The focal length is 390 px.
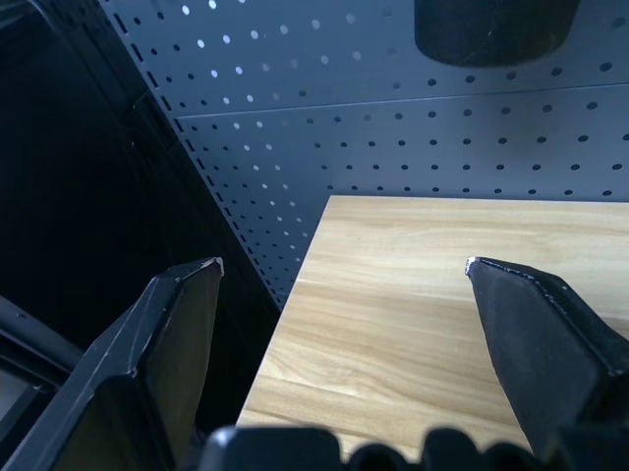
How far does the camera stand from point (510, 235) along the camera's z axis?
29.3 cm

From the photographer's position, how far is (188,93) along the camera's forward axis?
0.352 meters

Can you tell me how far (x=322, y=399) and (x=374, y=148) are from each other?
0.660ft

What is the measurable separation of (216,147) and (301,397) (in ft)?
0.855

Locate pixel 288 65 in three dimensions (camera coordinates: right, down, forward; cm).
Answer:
(-2.0, -13.3, 29.6)

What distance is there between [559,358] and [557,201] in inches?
10.99

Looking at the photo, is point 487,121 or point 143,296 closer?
point 143,296

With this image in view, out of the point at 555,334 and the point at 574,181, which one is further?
the point at 574,181

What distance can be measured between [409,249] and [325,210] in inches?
3.85

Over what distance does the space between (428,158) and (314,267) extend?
0.129 metres

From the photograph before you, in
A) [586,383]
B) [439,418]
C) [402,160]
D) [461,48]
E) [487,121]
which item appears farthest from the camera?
[402,160]

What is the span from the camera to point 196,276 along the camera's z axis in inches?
3.37

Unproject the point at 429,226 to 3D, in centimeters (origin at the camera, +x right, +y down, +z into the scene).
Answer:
(9.6, -1.0, 32.2)

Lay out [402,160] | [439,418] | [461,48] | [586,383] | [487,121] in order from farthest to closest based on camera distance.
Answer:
1. [402,160]
2. [487,121]
3. [439,418]
4. [461,48]
5. [586,383]

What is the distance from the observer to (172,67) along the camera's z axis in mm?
334

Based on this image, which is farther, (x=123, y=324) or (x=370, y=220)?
(x=370, y=220)

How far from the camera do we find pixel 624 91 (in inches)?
9.06

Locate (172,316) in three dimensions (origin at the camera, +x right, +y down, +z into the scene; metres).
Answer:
(-0.026, 0.014, 0.071)

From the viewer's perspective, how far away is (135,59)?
0.344 m

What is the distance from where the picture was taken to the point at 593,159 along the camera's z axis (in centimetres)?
26.8

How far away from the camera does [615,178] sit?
272 mm

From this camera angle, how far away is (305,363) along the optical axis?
0.265m

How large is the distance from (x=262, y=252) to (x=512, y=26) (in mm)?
416
